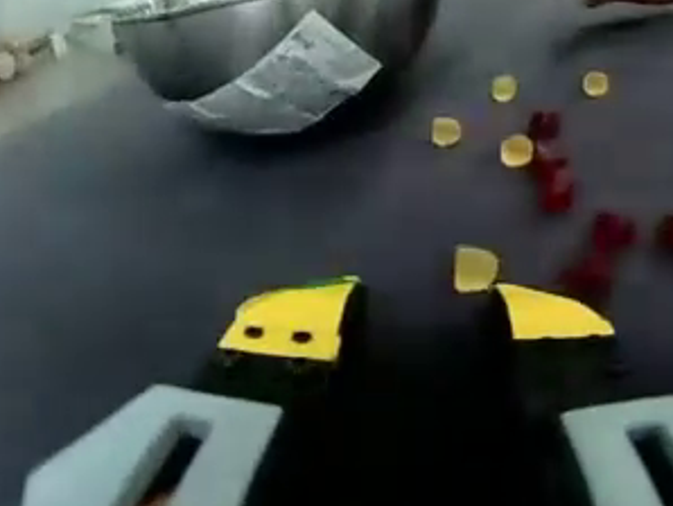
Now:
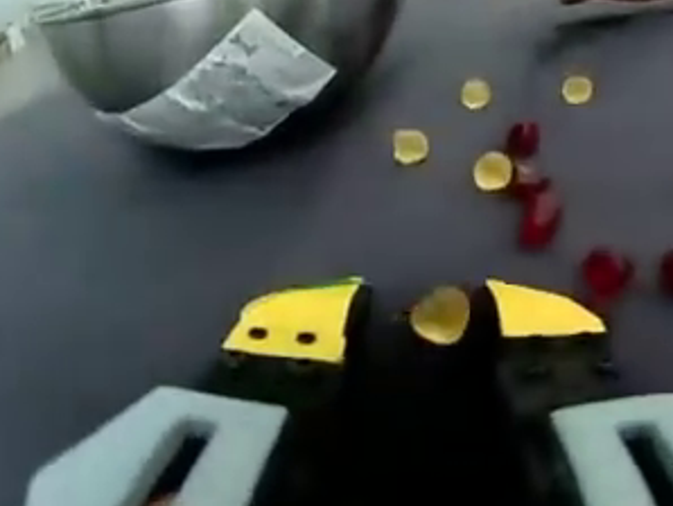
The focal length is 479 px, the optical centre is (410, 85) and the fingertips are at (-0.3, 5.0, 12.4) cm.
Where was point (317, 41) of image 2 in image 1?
[365, 40]
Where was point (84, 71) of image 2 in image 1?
[158, 64]
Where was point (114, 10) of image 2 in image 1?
[179, 13]
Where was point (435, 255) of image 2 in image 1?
[463, 222]
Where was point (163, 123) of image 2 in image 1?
[230, 109]
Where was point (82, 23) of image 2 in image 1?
[153, 24]
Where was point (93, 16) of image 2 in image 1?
[162, 18]
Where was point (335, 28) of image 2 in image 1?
[380, 29]
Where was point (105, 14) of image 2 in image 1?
[172, 16]
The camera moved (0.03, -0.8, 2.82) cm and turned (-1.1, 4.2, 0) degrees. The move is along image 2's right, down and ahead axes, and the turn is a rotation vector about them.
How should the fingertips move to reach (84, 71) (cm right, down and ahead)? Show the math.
Same point in image 1: (158, 64)
Lens distortion: too large to triangulate
Estimated depth: about 16.0 cm
Right of the camera: about -13.1 cm
Down from the camera: about -0.6 cm
From the fingertips = (right, down, depth) - fingertips = (-13.1, -0.6, 16.0) - (-0.3, 5.0, 12.4) = (-12.8, -5.6, 3.6) cm
Between the fingers? no
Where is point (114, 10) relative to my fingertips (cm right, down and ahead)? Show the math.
Same point in image 1: (179, 13)
Lens distortion: too large to triangulate
Estimated depth: about 14.0 cm
Right of the camera: about -10.2 cm
Down from the camera: about -2.6 cm
From the fingertips = (right, down, depth) - fingertips = (-10.2, -2.6, 14.0) - (-0.3, 5.0, 12.4) = (-9.9, -7.6, 1.6) cm
Between the fingers? no
